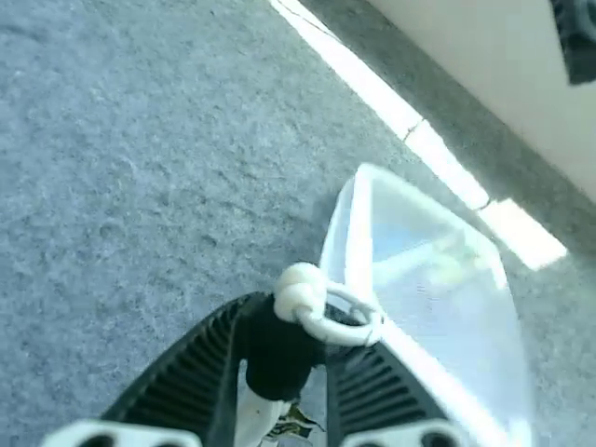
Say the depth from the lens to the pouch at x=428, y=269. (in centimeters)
28.8 cm

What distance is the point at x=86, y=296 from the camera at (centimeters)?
21.5 cm

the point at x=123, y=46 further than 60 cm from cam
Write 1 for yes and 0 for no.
0

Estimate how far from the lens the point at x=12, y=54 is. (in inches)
10.8 in

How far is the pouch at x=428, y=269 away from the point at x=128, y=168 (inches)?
8.1 in

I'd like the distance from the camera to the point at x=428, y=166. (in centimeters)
37.5 cm

